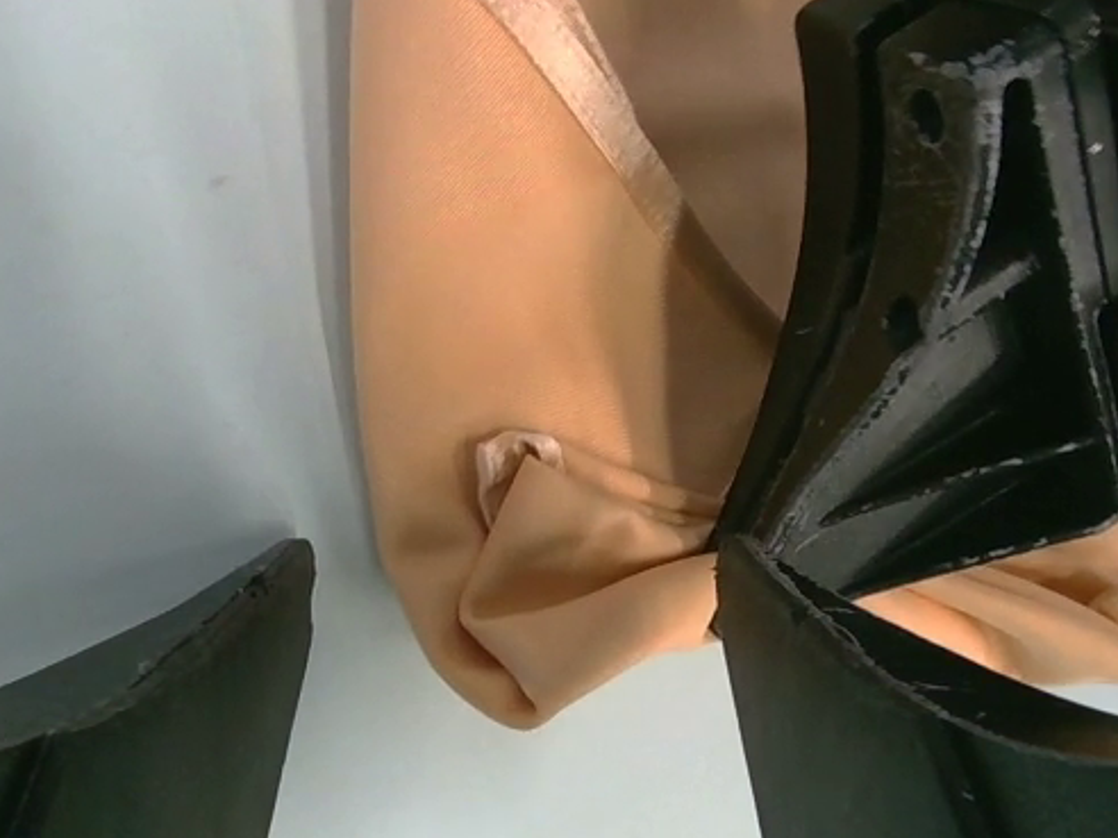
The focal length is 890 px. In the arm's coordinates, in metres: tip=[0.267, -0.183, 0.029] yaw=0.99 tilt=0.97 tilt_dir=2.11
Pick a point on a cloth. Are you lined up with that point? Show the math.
Cloth: at (582, 146)
Spot straight below the gripper: (447, 543)
Gap right in the picture: about 0.028 m
Gap up in the picture: about 0.077 m
Picture right, in the arm's axes = (cos(yaw), sin(yaw)) = (cos(0.99), sin(0.99)) = (0.549, 0.836)
Picture up, in the arm's axes = (-sin(yaw), cos(yaw)) = (-0.836, 0.549)
Move = gap right * picture right + gap up * picture up = 0.028 * (0.549, 0.836) + 0.077 * (-0.836, 0.549) = (-0.049, 0.066) m
Target = tip + move = (0.267, -0.183) + (-0.049, 0.066) = (0.218, -0.117) m
Length of the move = sqrt((-0.049)^2 + 0.066^2) = 0.082 m
Lined up (within 0.02 m)? 0.082 >= 0.02, so no
